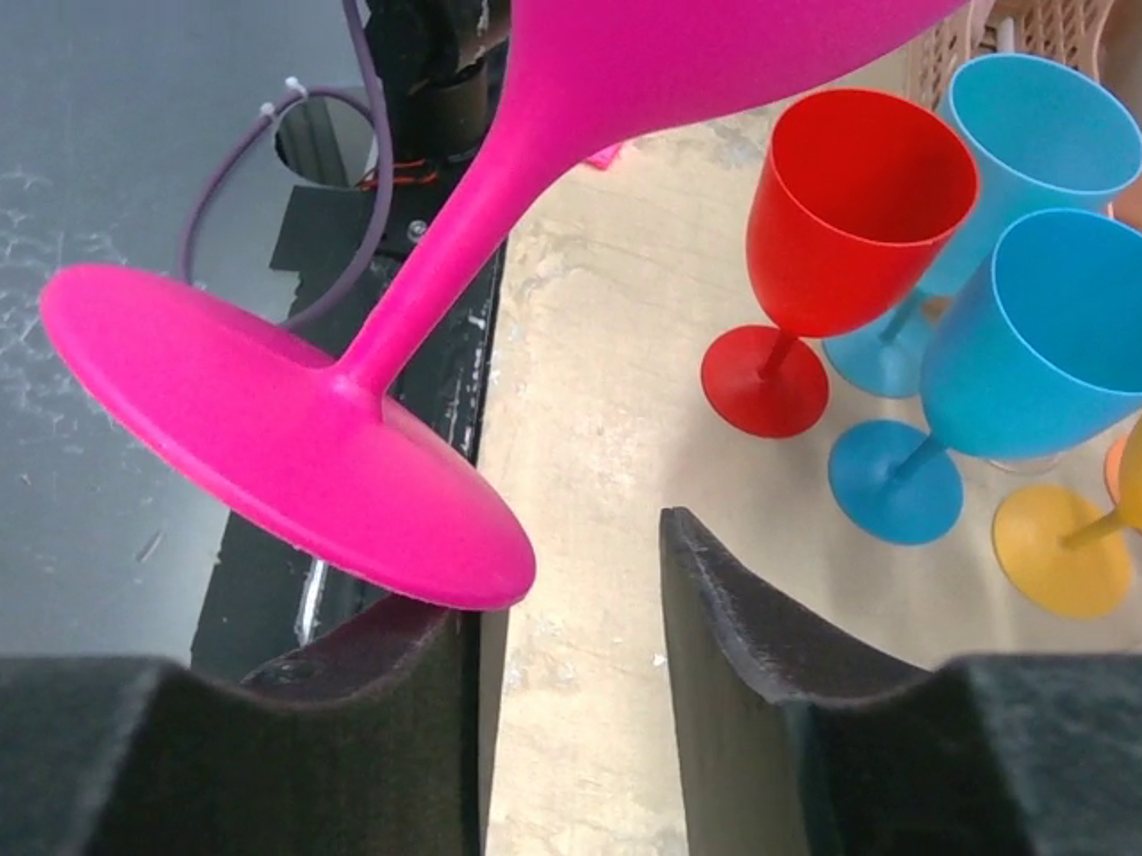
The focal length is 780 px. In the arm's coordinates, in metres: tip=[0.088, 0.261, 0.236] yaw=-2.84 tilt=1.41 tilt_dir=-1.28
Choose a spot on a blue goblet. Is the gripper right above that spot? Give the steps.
Blue goblet: pixel (1071, 337)
Where the gripper would land: (555, 724)
Gap right in the image ≈ 0.215 m
Gap up in the image ≈ 0.140 m
Image right, in the arm's axes = (cos(yaw), sin(yaw)) = (cos(-2.84), sin(-2.84)) = (-0.955, -0.297)
Image up, in the arm's axes = (-sin(yaw), cos(yaw)) = (0.297, -0.955)
Move = gap right × image right + gap up × image up = 0.215 × (-0.955, -0.297) + 0.140 × (0.297, -0.955) = (-0.164, -0.198) m
Target = tip + move = (0.088, 0.261) + (-0.164, -0.198) = (-0.076, 0.063) m
Distance to move = √((-0.164)² + (-0.198)²) = 0.257 m
Lined up (within 0.02 m)? 0.257 ≥ 0.02, so no
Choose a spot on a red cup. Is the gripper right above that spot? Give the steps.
Red cup: pixel (866, 195)
Where the gripper would land: (555, 724)
Gap right in the image ≈ 0.132 m
Gap up in the image ≈ 0.207 m
Image right, in the arm's axes = (cos(yaw), sin(yaw)) = (cos(-2.84), sin(-2.84)) = (-0.955, -0.297)
Image up, in the arm's axes = (-sin(yaw), cos(yaw)) = (0.297, -0.955)
Move = gap right × image right + gap up × image up = 0.132 × (-0.955, -0.297) + 0.207 × (0.297, -0.955) = (-0.065, -0.237) m
Target = tip + move = (0.088, 0.261) + (-0.065, -0.237) = (0.023, 0.024) m
Distance to move = √((-0.065)² + (-0.237)²) = 0.246 m
Lined up (within 0.02 m)? 0.246 ≥ 0.02, so no
